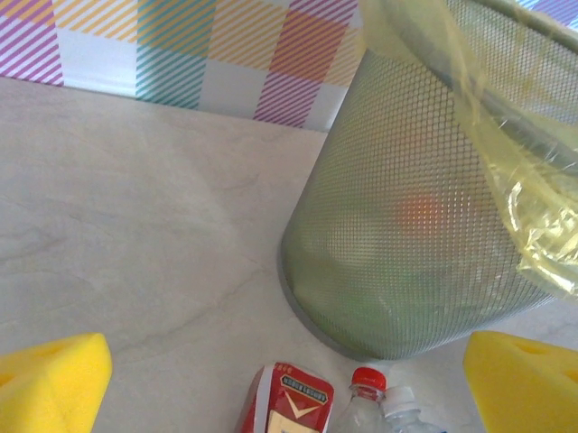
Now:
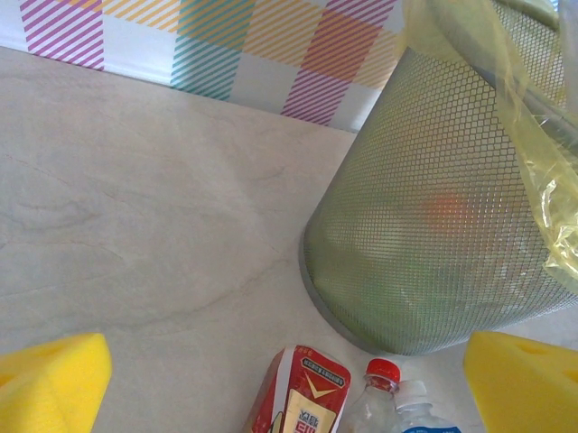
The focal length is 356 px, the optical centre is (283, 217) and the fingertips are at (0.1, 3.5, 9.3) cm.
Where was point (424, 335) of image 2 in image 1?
[408, 339]
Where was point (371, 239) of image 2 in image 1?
[347, 247]
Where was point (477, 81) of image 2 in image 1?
[434, 82]
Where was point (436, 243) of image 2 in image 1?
[409, 249]
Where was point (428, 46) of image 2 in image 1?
[385, 47]
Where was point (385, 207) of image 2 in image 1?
[357, 214]
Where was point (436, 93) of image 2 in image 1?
[396, 95]
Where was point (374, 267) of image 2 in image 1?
[351, 276]
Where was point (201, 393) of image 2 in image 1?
[180, 420]
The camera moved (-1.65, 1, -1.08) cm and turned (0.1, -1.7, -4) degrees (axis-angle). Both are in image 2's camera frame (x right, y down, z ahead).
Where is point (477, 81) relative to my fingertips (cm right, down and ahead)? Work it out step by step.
Match in image 1: (434, 82)
Lens distortion: small
Corrected for the turn = (434, 82) rotated by (-0.1, 1.7, 4) degrees = (456, 92)
Shift in x = 456 - 477 = -21 px
Pixels from centre = 456 - 283 = 173 px
Depth = (focal length * move right - pixels from centre * move ahead) / shift = (356 * (-1.65) - 173 * (-1.08)) / (-21) = (-587.4 - (-186.84)) / (-21) = -400.56 / (-21) = 19.1 cm
Right of the camera: about 10.6 cm
Down from the camera: about -7.4 cm
From the fingertips = (right, down, depth) - fingertips = (10.6, -7.4, 19.1) - (0.1, 3.5, 9.3) = (10.5, -10.9, 9.8) cm
Is that point where the fingertips would close? no
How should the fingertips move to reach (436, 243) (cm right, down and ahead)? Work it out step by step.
Match in image 1: (409, 249)
Lens distortion: small
Corrected for the turn = (409, 249) rotated by (-0.1, 1.7, 4) degrees = (418, 259)
Shift in x = 418 - 436 = -18 px
Pixels from centre = 418 - 283 = 135 px
Depth = (focal length * move right - pixels from centre * move ahead) / shift = (356 * (-1.65) - 135 * (-1.08)) / (-18) = (-587.4 - (-145.8)) / (-18) = -441.6 / (-18) = 24.5 cm
Right of the camera = (x - centre x) * depth / focal length = (436 - 283) * 24.5 / 356 = 10.5 cm
Down from the camera = (y - centre y) * depth / focal length = (243 - 217) * 24.5 / 356 = 1.8 cm
From the fingertips = (right, down, depth) - fingertips = (10.5, 1.8, 24.5) - (0.1, 3.5, 9.3) = (10.4, -1.7, 15.2) cm
Is that point where the fingertips would close? no
